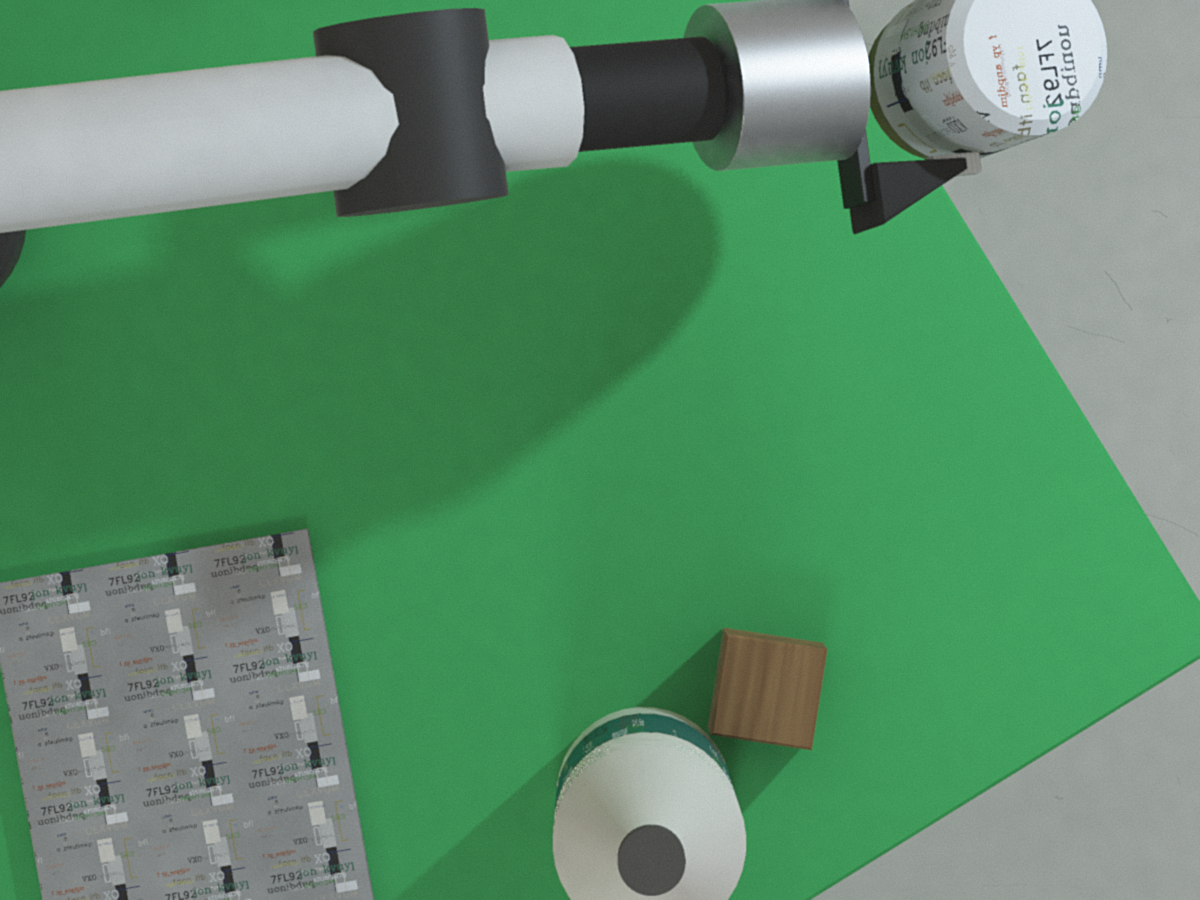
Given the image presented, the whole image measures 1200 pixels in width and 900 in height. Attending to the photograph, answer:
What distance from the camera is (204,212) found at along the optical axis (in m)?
2.39

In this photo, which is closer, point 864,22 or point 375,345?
point 375,345

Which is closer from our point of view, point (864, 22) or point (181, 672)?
point (181, 672)

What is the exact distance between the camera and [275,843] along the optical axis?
7.825 feet

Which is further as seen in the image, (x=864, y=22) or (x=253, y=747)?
(x=864, y=22)

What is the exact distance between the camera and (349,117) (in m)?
2.03

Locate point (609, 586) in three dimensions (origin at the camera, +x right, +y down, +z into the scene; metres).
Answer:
(0.005, 0.069, 2.392)

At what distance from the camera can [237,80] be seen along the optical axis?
2013 millimetres

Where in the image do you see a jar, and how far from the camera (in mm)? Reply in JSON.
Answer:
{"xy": [984, 72], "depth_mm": 2117}

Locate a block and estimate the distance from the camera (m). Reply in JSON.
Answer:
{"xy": [767, 688], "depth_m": 2.342}

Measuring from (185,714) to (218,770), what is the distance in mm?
33

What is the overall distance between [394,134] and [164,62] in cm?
37.1

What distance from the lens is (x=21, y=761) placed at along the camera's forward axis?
2.38 metres

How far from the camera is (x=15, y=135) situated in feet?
6.39

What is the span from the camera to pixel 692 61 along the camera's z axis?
6.905 feet

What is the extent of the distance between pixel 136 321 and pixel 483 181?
1.254 feet

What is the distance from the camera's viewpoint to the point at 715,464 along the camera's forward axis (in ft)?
7.84

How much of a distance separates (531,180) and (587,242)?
42mm

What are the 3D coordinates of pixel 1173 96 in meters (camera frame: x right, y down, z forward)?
(0.379, -0.234, 3.144)
